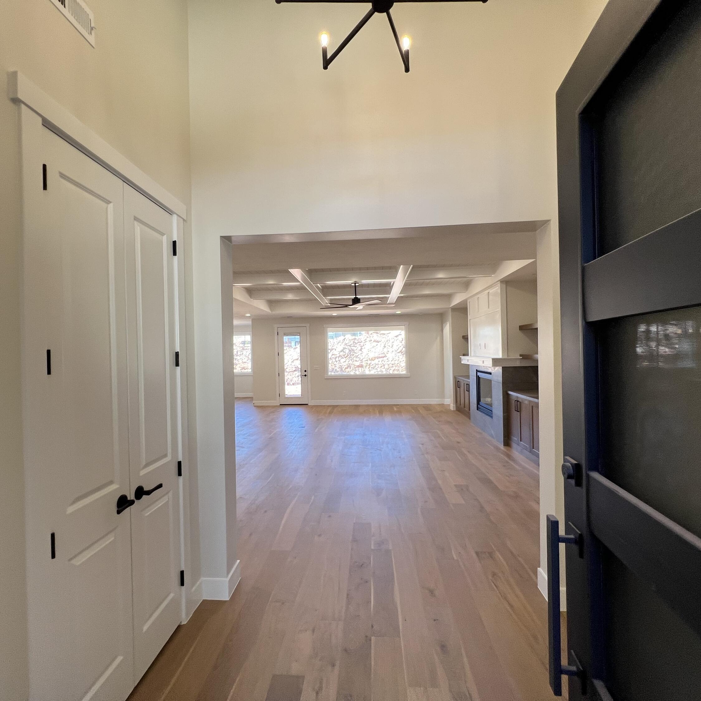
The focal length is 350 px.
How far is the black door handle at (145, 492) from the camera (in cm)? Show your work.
Opposite edges: (134, 497), (162, 484)
True size ≈ 16.3 cm
Size in the image = √((162 - 134)² + (497 - 484)²) = 31 px
Depth = focal length × true size / size in the image = 350 × 16.3 / 31 = 184.0 cm
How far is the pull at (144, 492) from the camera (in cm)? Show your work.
Opposite edges: (133, 496), (162, 483)
True size ≈ 16.1 cm
Size in the image = √((162 - 133)² + (496 - 483)²) = 32 px
Depth = focal length × true size / size in the image = 350 × 16.1 / 32 = 176.1 cm
